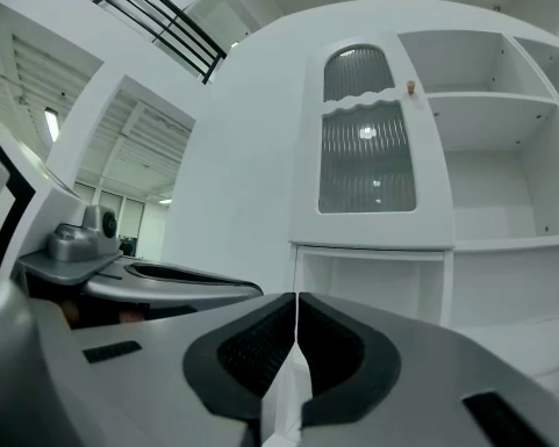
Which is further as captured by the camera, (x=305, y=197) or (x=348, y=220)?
(x=305, y=197)

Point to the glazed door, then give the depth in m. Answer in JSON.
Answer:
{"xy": [367, 163], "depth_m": 0.297}

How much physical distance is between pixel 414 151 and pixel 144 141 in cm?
308.0

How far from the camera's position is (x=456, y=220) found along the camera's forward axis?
0.358 m

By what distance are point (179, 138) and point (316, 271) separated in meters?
2.614

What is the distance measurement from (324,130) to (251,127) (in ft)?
2.223

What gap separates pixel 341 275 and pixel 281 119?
737mm

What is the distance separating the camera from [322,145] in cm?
35.7

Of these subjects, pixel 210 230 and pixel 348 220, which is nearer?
pixel 348 220

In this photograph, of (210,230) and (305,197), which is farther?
(210,230)

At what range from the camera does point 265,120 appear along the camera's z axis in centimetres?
83.7

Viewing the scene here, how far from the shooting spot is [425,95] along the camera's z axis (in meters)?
0.230

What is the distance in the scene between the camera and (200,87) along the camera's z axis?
143.3cm

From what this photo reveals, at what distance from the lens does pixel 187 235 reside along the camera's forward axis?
3.491 feet

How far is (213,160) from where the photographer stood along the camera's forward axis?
3.483ft

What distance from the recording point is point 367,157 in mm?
298

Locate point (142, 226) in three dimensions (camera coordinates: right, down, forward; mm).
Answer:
(-4735, 183, 5386)

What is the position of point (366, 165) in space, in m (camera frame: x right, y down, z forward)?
(0.165, -0.111, 0.298)
